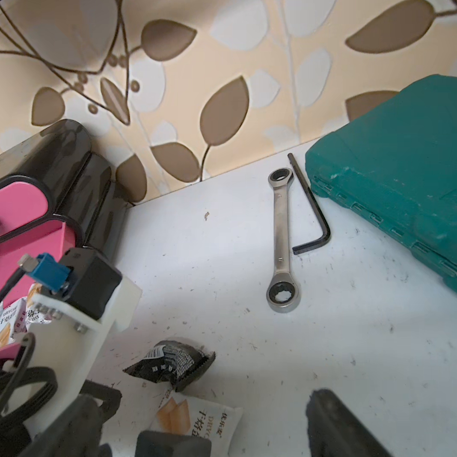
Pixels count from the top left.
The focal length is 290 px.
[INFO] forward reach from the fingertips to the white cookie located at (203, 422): 99 mm
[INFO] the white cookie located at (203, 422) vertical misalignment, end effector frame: 151 mm down
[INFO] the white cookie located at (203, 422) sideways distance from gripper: 3 mm to the right
